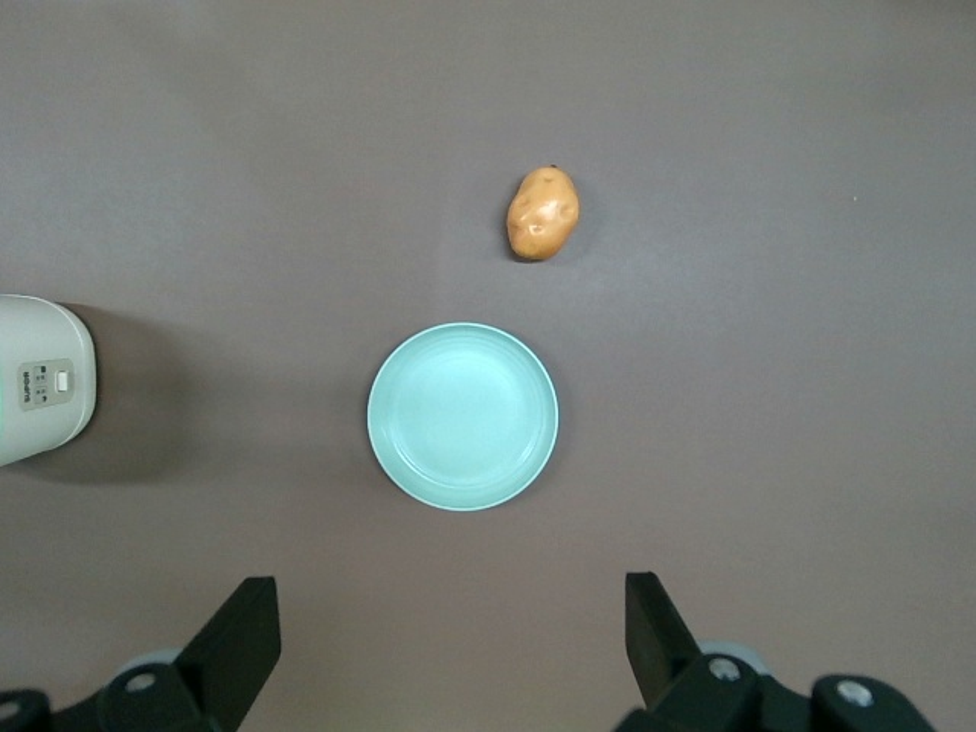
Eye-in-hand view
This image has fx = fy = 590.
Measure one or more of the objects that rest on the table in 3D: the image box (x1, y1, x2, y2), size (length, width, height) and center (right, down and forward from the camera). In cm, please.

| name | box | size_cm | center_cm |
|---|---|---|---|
| turquoise plate | [368, 323, 558, 511] | [19.3, 19.2, 2.0] | [-2.7, 5.4, 62.4] |

